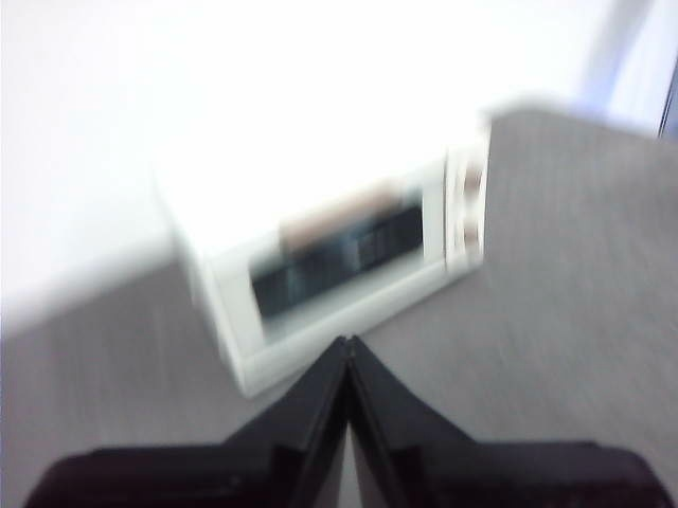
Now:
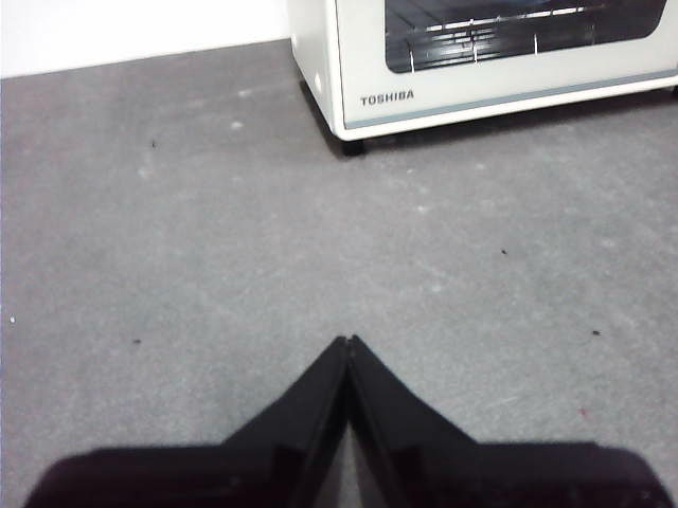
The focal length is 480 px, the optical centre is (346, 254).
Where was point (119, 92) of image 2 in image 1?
[50, 332]
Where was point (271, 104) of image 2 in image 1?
[180, 322]
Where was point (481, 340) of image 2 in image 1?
out of view
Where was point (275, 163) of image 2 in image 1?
[196, 386]
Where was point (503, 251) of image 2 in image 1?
hidden
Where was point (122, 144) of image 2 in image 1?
[72, 392]
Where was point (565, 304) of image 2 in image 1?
hidden
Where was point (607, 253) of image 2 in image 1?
hidden
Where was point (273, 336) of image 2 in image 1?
out of view
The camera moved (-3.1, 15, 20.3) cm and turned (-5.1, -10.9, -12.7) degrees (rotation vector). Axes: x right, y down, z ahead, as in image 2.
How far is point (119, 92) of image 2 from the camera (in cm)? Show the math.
In image 1: (50, 332)
Lens distortion: small
Corrected for the turn = (50, 332) rotated by (5.1, 10.9, 12.7) degrees = (160, 233)
Parallax in y = 233 − 92 = 141 px
Pixels from centre = 233 − 254 = -21 px
Depth = (focal length × move down − pixels from centre × move ahead) ÷ parallax = (480 × 15 − (-21) × 20.3) ÷ 141 = (7200 − (-426.3)) ÷ 141 = 7626.3 ÷ 141 = 54.1 cm
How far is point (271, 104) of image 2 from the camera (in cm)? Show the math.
In image 1: (180, 322)
Lens distortion: small
Corrected for the turn = (180, 322) rotated by (5.1, 10.9, 12.7) degrees = (271, 251)
Parallax in y = 251 − 104 = 147 px
Pixels from centre = 251 − 254 = -3 px
Depth = (focal length × move down − pixels from centre × move ahead) ÷ parallax = (480 × 15 − (-3) × 20.3) ÷ 147 = (7200 − (-60.9)) ÷ 147 = 7260.9 ÷ 147 = 49.4 cm
